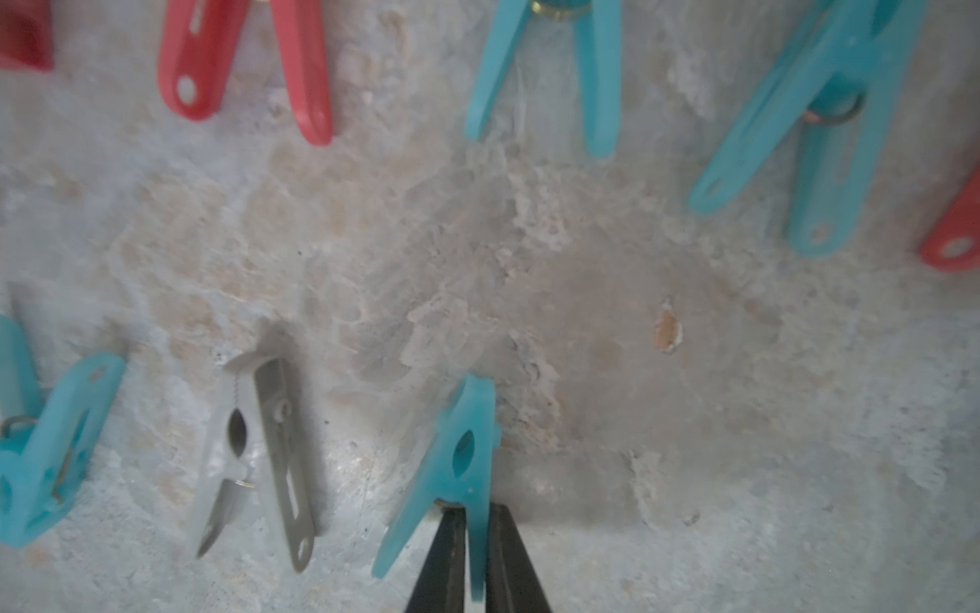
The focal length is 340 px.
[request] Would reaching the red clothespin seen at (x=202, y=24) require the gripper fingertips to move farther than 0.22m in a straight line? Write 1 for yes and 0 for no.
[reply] 0
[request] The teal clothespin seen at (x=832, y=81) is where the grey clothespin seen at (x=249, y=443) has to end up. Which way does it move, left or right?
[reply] Right.
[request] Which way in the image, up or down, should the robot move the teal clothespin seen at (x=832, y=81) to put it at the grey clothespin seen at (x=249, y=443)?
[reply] Down.
